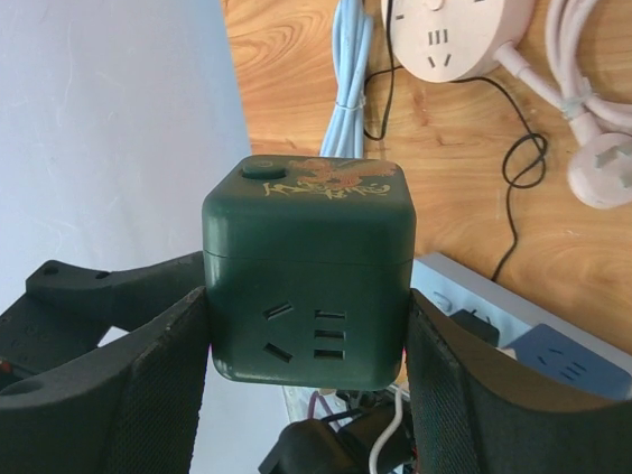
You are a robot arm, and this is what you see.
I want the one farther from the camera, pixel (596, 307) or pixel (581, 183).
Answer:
pixel (596, 307)
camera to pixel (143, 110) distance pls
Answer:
0.621 metres
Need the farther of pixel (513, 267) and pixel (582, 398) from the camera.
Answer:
pixel (513, 267)
